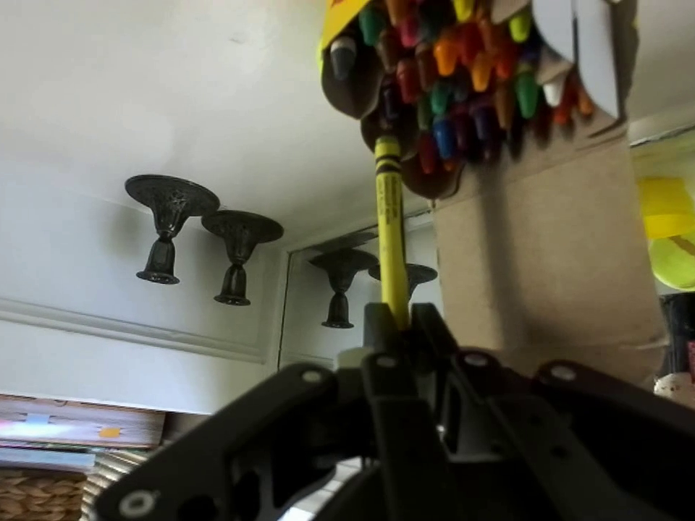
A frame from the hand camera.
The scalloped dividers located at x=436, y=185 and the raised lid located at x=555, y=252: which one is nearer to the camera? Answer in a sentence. From the camera's viewpoint, the closer of the scalloped dividers located at x=436, y=185 and the raised lid located at x=555, y=252 is the raised lid.
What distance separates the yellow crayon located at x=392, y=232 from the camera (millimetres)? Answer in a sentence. The camera sees the yellow crayon located at x=392, y=232 at a depth of 173 millimeters.
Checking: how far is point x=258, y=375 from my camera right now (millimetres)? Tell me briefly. The scene depth at point x=258, y=375 is 600 millimeters.
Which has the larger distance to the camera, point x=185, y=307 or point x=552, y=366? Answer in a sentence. Of point x=185, y=307 and point x=552, y=366, the one farther from the camera is point x=185, y=307.
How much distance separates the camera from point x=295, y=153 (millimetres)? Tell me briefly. The depth of point x=295, y=153 is 429 millimeters.
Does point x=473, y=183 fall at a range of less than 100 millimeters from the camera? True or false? False.
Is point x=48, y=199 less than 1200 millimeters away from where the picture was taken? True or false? True.
